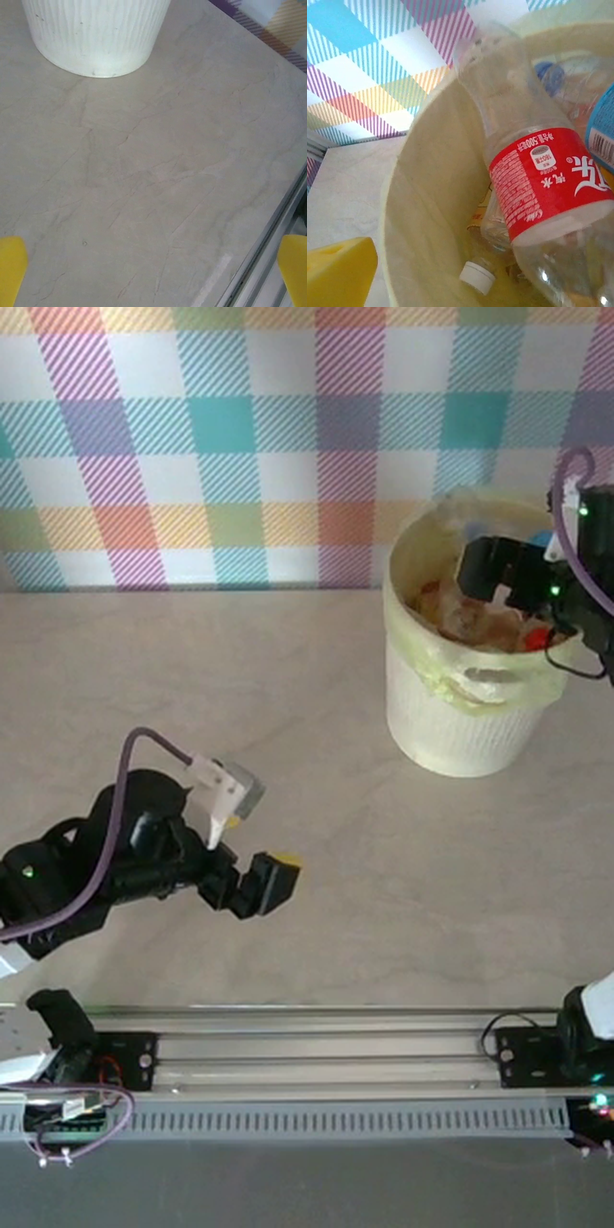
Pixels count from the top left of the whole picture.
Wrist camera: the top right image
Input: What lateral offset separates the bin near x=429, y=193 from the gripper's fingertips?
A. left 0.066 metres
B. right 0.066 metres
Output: A
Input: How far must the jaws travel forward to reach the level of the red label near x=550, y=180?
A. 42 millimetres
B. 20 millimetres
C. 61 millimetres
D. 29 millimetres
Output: A
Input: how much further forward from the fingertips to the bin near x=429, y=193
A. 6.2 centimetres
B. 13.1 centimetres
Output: B
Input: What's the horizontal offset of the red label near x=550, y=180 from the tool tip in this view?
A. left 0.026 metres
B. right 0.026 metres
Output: B
